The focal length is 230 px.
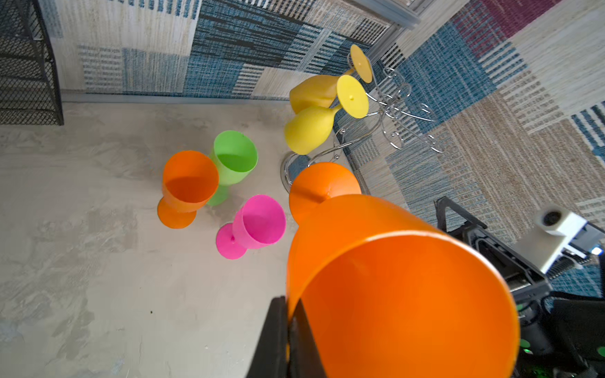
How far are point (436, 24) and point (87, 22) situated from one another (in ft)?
2.640

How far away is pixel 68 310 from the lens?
0.337 metres

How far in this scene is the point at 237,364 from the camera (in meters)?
0.445

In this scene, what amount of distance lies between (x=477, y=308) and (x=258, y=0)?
1.854 ft

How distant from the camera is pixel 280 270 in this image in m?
0.564

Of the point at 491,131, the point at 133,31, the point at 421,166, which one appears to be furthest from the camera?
the point at 421,166

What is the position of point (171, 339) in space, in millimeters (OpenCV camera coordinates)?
(-228, 244, 399)

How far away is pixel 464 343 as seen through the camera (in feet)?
0.359

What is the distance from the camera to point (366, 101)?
423 mm

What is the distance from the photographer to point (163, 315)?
403 millimetres

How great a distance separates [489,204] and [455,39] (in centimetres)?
41.6

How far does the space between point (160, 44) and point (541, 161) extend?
0.863 meters

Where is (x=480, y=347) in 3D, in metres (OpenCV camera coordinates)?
(0.073, 0.061, 0.104)

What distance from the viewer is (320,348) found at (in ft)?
0.411

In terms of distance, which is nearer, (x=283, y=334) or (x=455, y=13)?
(x=283, y=334)

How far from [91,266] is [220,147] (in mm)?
280

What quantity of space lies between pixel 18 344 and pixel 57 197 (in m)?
0.201

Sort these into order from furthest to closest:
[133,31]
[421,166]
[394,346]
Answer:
[421,166] > [133,31] > [394,346]

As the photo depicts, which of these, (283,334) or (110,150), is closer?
(283,334)

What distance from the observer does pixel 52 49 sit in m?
0.337

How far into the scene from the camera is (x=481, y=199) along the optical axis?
2.151ft

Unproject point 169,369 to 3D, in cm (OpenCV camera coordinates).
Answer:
(-22.2, 28.0, 38.5)

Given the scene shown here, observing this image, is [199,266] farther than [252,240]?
Yes
